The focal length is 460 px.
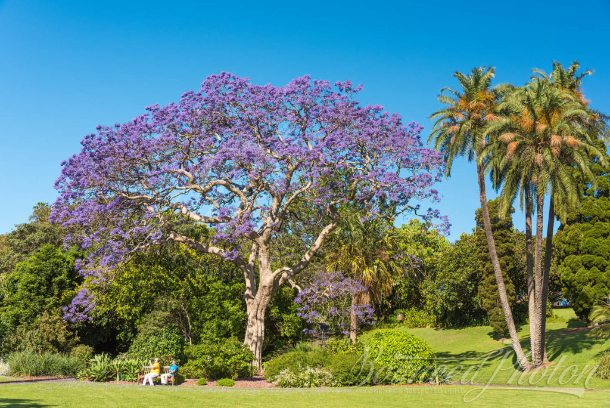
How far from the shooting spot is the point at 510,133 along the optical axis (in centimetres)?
2455

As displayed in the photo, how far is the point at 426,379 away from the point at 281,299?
10.9 m

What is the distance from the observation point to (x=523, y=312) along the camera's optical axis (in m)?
35.5

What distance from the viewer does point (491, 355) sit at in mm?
28844

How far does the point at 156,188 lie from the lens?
2258cm

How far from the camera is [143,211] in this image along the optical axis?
23.0m

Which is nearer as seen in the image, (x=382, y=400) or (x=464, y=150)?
(x=382, y=400)

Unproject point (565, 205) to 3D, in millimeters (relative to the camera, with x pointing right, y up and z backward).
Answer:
(13722, -79, -24109)

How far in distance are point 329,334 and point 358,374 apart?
59.6ft

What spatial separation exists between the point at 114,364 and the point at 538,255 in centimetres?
2191

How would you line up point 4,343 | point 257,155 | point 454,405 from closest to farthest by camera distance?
1. point 454,405
2. point 257,155
3. point 4,343

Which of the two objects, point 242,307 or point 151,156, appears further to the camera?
point 242,307

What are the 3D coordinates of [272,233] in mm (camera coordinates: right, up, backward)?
(-1633, -1483, -22984)

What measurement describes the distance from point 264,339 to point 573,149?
20.1 m

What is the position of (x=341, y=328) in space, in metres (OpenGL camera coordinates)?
(2.18, -7.38, -27.14)

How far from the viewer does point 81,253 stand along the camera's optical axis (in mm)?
28844

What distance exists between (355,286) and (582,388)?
10.6 m

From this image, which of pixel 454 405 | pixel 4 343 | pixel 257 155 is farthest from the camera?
pixel 4 343

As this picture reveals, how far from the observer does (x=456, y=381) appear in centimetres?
1959

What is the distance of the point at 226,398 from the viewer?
1377 cm

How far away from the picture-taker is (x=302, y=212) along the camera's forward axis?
2653cm

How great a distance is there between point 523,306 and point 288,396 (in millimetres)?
27590

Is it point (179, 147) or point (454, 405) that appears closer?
point (454, 405)
